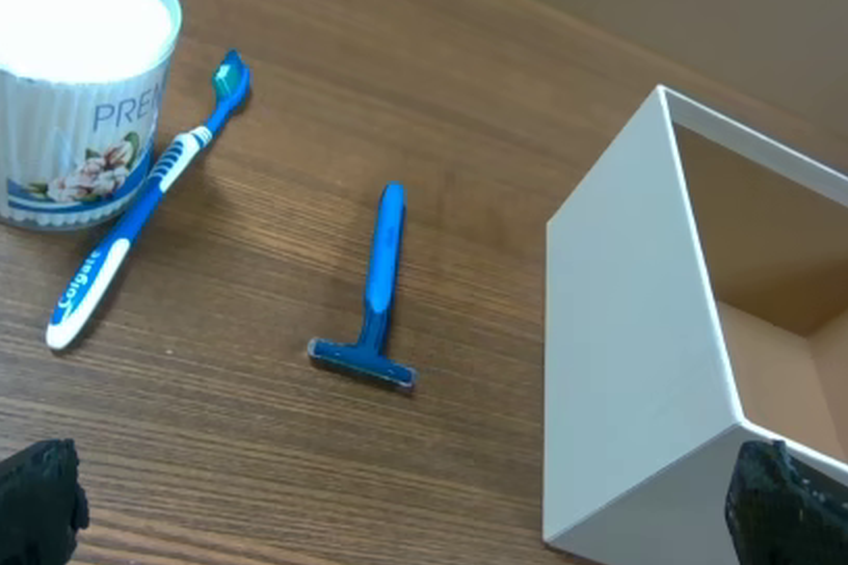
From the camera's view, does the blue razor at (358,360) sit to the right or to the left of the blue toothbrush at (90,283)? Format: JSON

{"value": "right"}

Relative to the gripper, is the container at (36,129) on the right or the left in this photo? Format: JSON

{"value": "left"}

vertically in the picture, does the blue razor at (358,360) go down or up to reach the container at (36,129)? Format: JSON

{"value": "up"}

